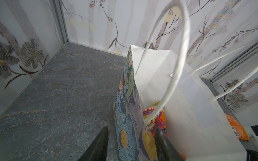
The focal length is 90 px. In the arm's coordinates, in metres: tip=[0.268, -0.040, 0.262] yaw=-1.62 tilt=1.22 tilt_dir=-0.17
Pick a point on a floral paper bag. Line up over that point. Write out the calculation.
Floral paper bag: pixel (125, 111)
Spot straight below the gripper: (104, 154)
Offset right in the image ≈ 0.008 m
Offset up in the image ≈ 0.044 m
Image right, in the arm's axes = (cos(yaw), sin(yaw)) = (cos(-1.62), sin(-1.62)) = (-0.049, -0.999)
Image up, in the arm's axes = (-sin(yaw), cos(yaw)) = (0.999, -0.049)
Move = offset right · image right + offset up · image up = 0.008 · (-0.049, -0.999) + 0.044 · (0.999, -0.049) = (0.044, -0.010) m
New position = tip + move = (0.268, -0.040) + (0.044, -0.010) = (0.312, -0.050) m
Length of the move = √(0.044² + (-0.010)²) = 0.045 m
Lined up already (within 0.02 m)? 0.045 ≥ 0.02, so no
